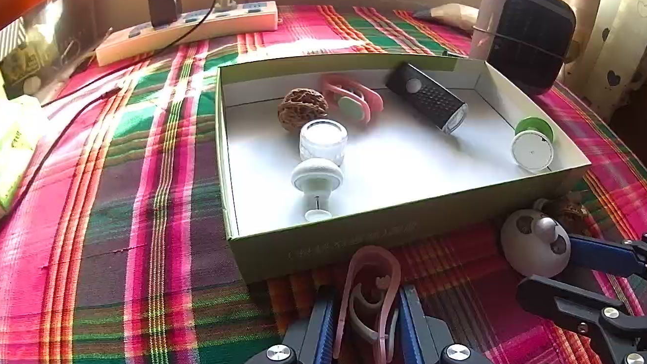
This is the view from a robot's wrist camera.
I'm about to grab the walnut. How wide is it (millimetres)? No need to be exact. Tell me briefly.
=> Probably around 31 millimetres.
